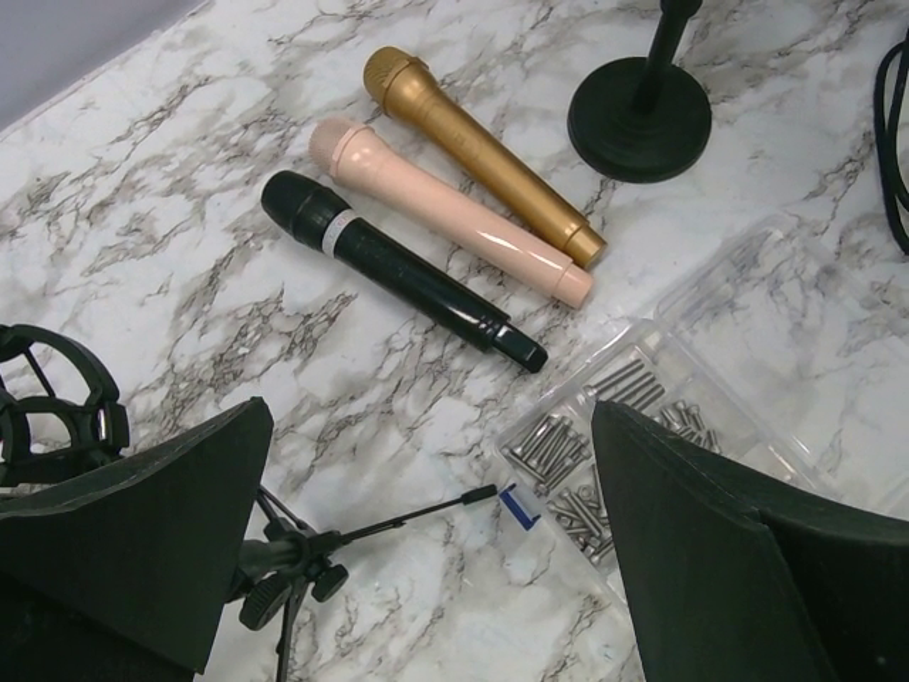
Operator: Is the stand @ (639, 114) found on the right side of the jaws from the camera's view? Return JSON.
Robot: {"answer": true}
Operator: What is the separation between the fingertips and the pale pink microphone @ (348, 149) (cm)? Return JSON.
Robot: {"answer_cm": 31.0}
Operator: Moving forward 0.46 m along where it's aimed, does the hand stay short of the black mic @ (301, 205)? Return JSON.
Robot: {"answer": false}
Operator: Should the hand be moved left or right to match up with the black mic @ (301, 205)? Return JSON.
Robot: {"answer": "left"}
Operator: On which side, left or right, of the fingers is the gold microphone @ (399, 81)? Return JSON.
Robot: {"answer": "left"}
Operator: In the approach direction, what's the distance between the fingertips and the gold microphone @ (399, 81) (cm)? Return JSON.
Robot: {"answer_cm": 34.1}
